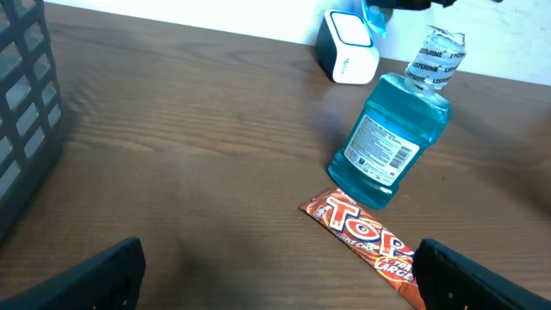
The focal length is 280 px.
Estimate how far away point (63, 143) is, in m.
0.284
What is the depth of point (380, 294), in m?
0.242
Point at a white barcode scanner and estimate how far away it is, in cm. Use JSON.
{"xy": [347, 51], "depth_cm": 46.6}
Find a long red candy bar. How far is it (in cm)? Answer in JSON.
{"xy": [333, 209], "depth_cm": 28.3}
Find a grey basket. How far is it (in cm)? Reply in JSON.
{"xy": [29, 86], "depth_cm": 19.6}
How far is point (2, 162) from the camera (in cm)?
17.7
